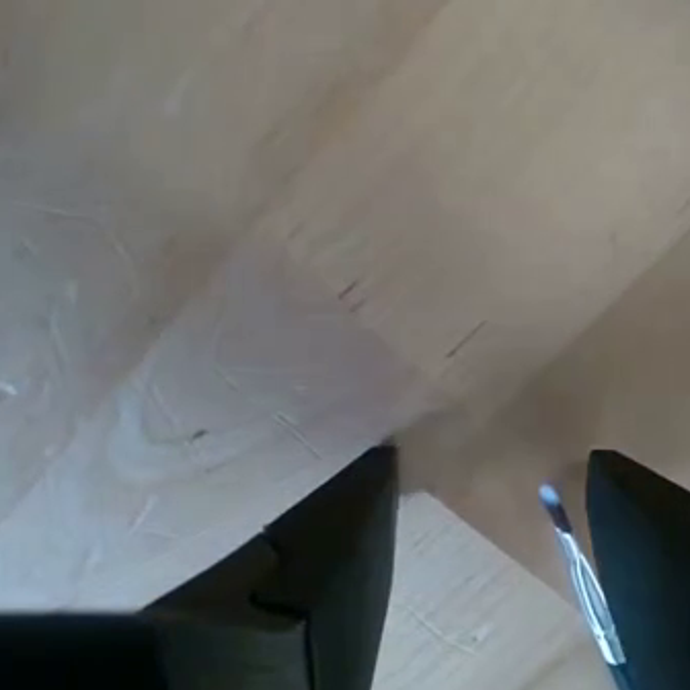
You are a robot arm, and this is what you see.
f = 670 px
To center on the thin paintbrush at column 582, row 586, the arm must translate right.
